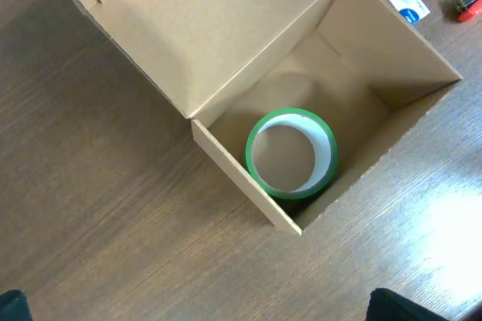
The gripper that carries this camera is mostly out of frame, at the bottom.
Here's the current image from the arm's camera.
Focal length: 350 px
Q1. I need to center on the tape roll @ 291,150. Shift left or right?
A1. right

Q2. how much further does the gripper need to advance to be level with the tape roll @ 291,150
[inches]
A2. about 11.6 in

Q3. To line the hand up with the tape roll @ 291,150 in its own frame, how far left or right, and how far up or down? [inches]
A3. 3.9 in right, 2.5 in down

